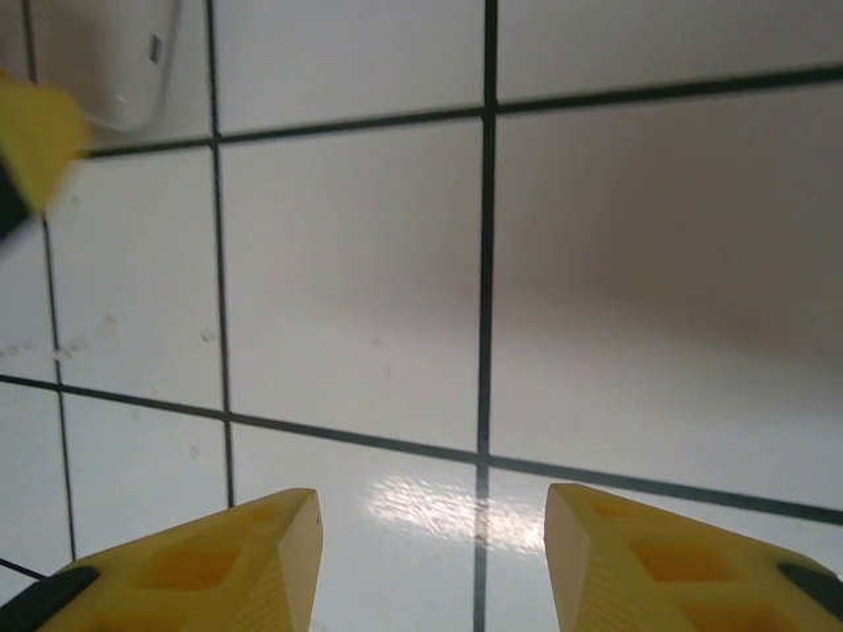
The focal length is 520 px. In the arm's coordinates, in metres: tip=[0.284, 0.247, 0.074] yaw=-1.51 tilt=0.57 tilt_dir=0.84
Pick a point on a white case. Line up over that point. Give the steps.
White case: at (120, 67)
Spot straight below the gripper: (520, 426)
Offset right in the image: about -0.150 m
Offset up in the image: about 0.125 m
Image right, in the arm's axes = (cos(yaw), sin(yaw)) = (cos(-1.51), sin(-1.51)) = (0.061, -0.998)
Image up, in the arm's axes = (-sin(yaw), cos(yaw)) = (0.998, 0.061)
Move = offset right * image right + offset up * image up = -0.150 * (0.061, -0.998) + 0.125 * (0.998, 0.061) = (0.116, 0.157) m
Target = tip + move = (0.284, 0.247) + (0.116, 0.157) = (0.400, 0.404) m
Length of the move = sqrt(0.116^2 + 0.157^2) = 0.195 m
Lined up already (within 0.02 m)? 0.195 >= 0.02, so no
